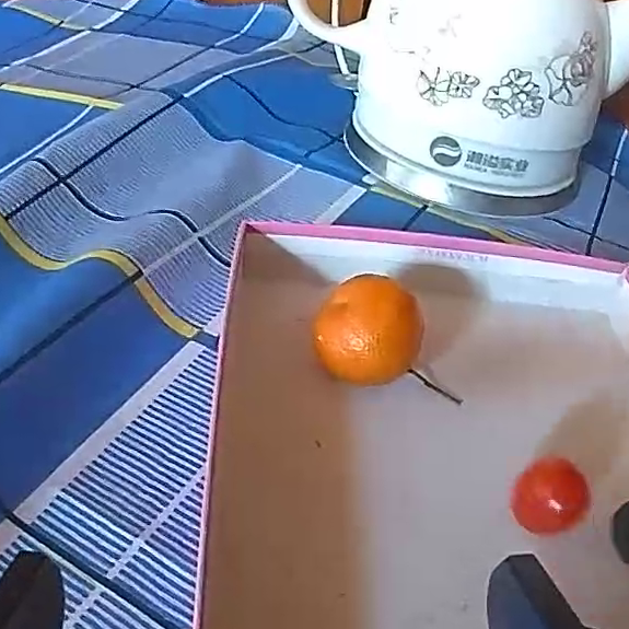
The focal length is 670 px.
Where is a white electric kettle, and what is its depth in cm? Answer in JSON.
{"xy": [488, 43], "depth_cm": 30.4}
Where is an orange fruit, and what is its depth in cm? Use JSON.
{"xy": [367, 324], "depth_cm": 23.9}
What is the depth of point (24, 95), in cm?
44.4
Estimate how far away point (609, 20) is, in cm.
31.7
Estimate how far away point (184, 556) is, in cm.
20.5
